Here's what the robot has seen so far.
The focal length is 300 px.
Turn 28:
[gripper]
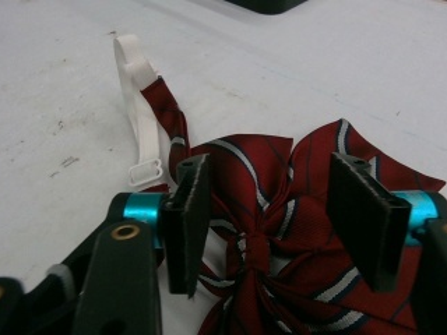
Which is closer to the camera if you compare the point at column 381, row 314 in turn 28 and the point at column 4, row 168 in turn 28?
The point at column 381, row 314 in turn 28

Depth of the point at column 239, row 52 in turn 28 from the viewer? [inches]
9.0 inches

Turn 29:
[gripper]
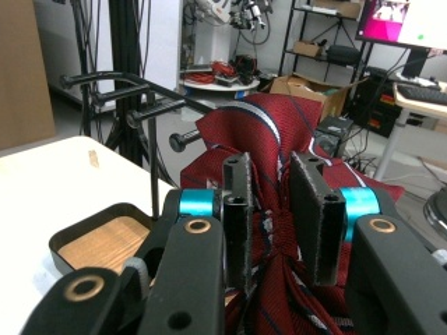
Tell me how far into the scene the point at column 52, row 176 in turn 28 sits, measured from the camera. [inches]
6.1 inches

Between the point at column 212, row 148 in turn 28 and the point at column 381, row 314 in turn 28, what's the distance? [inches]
3.7 inches

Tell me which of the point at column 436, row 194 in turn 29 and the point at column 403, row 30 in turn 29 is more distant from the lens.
The point at column 403, row 30 in turn 29

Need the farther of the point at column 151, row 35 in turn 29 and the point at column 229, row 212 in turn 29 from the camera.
The point at column 151, row 35 in turn 29

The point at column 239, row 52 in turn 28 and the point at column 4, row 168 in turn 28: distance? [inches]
6.6 inches

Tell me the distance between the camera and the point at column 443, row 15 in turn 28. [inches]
10.3 inches

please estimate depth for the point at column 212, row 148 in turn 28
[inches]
5.6 inches

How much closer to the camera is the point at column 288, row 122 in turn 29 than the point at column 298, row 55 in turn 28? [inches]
4.1 inches

